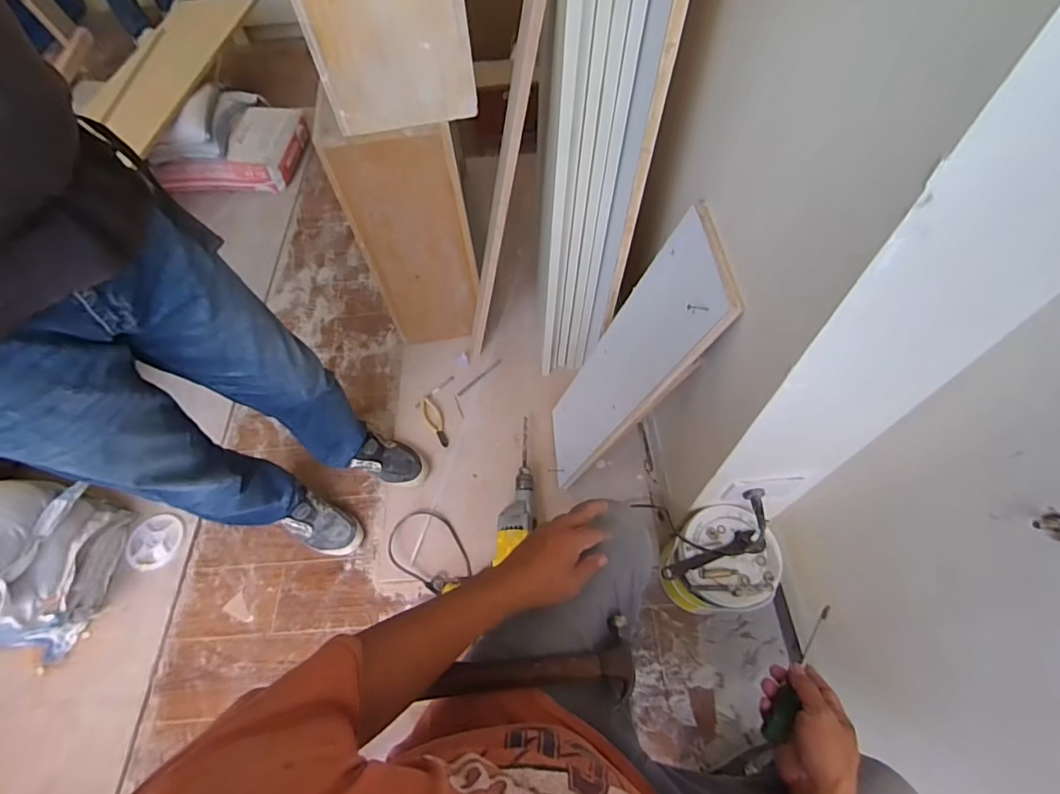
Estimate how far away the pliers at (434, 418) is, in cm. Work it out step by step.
Opposite edges: (424, 396), (448, 445)
True size parallel to the image plane ≈ 14.3 cm
Apparent size = √((448 − 424)² + (445 − 396)²) = 55 px
Focal length ≈ 480 px
Distance from the camera = focal length × true size ÷ apparent size = 480 × 14.3 ÷ 55 = 124.8 cm
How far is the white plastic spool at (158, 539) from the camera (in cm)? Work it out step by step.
Opposite edges: (127, 542), (182, 542)
True size parallel to the image plane ≈ 12.9 cm
Apparent size = 182 − 127 = 55 px
Distance from the camera = focal length × true size ÷ apparent size = 480 × 12.9 ÷ 55 = 112.6 cm
